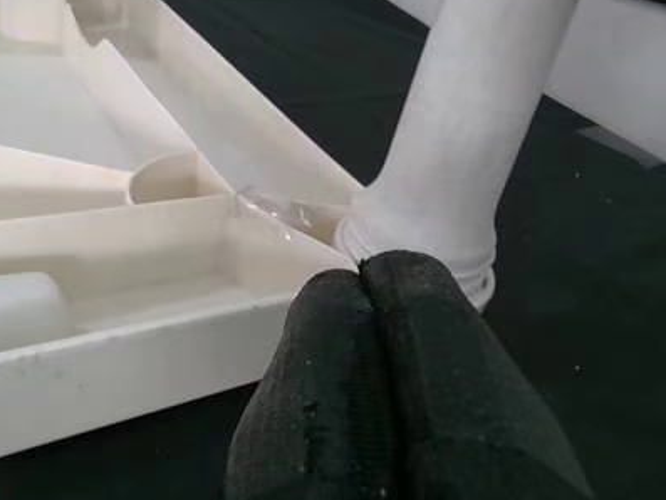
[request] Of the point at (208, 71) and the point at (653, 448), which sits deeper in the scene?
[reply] The point at (208, 71)
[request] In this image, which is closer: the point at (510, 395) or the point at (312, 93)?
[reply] The point at (510, 395)
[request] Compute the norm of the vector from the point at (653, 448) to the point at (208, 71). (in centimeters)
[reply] 28.0 centimetres
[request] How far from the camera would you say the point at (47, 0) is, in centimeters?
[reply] 37.1 centimetres
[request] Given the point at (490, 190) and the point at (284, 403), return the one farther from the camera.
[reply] The point at (490, 190)
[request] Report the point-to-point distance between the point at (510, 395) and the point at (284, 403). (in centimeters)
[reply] 2.2 centimetres
